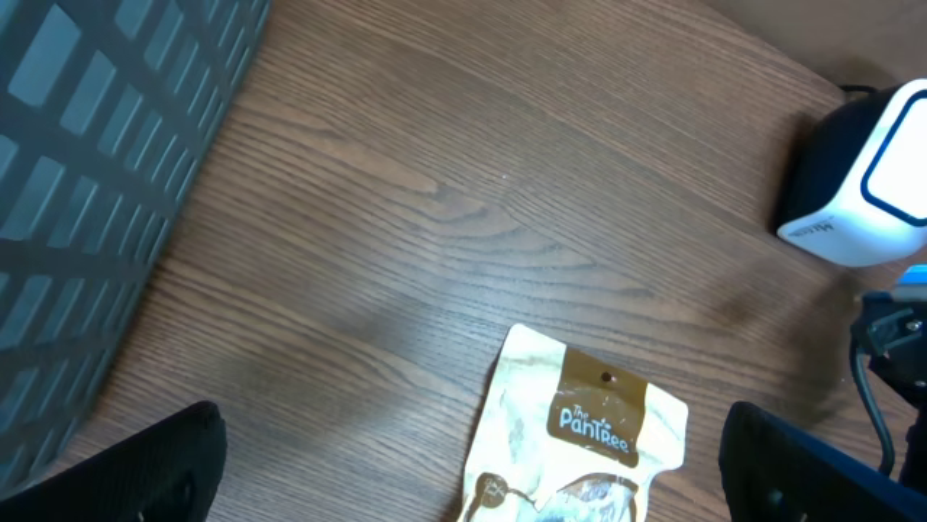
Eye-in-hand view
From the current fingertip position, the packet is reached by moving 8 centimeters right, 18 centimeters down and 17 centimeters forward.
